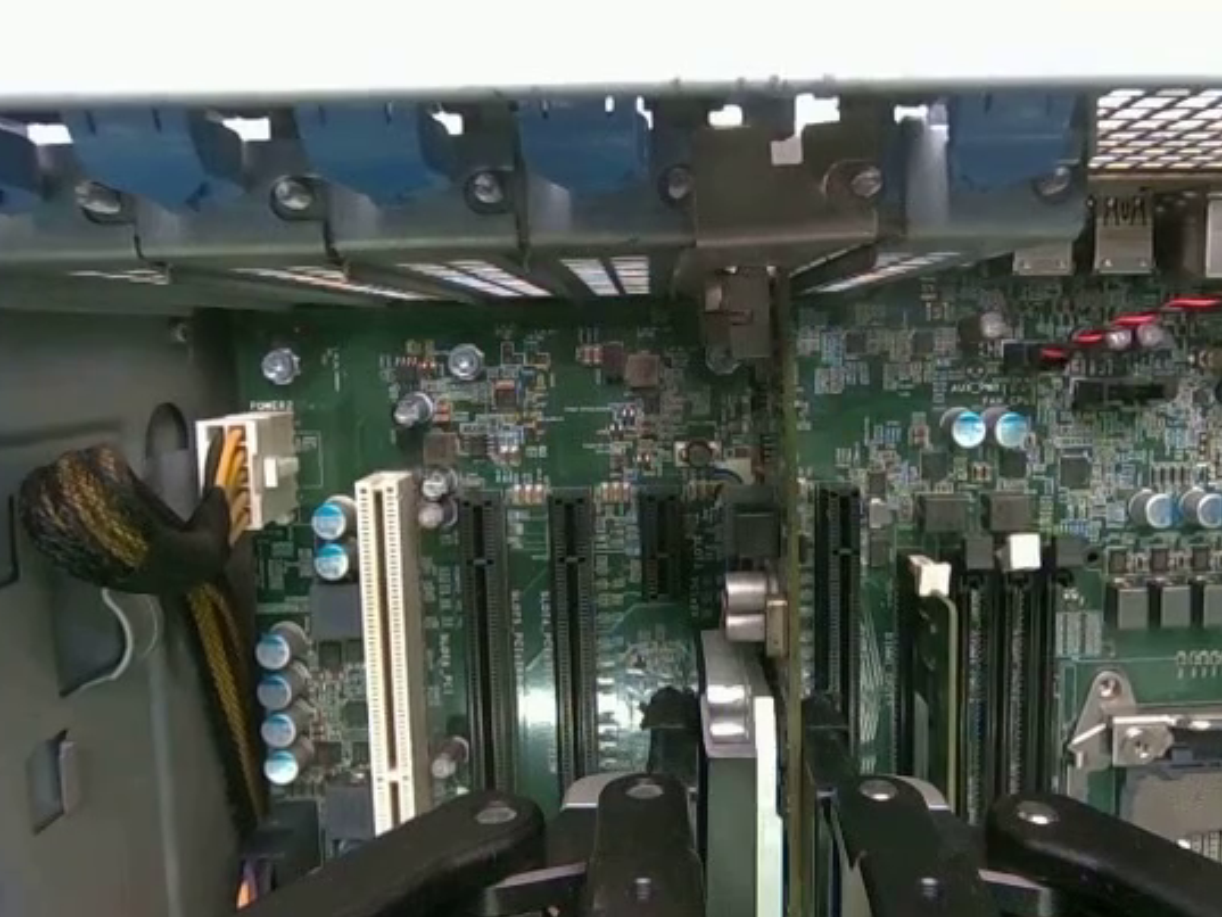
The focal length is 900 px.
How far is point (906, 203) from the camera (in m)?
0.097
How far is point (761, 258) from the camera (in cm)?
10.8
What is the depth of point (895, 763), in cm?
21.5
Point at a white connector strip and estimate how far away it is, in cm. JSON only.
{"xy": [385, 497], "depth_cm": 19.3}
